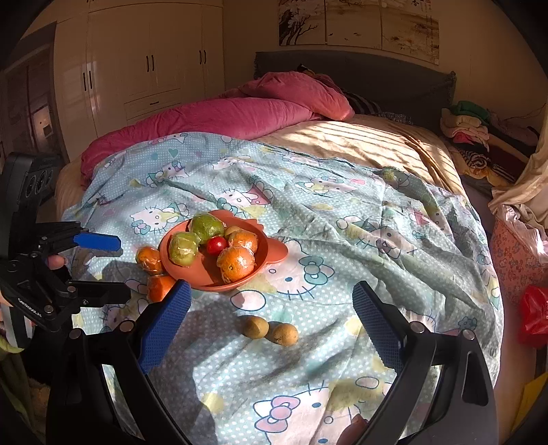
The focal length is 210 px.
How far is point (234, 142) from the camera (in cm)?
55.8
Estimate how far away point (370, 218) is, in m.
0.314
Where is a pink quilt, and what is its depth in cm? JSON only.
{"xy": [273, 102], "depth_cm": 76.4}
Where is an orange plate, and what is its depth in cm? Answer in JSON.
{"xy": [202, 274], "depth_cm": 24.4}
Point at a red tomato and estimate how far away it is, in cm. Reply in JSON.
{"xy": [218, 243], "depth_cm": 25.5}
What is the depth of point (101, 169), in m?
0.350
